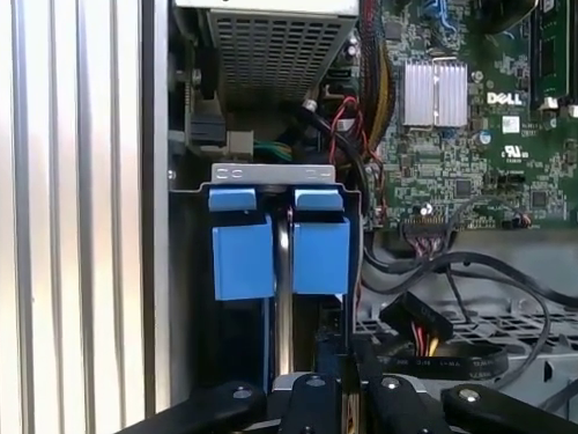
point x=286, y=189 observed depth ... 16.9 cm
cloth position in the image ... Not in the image
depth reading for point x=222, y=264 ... 16.3 cm
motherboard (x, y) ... x=491, y=162
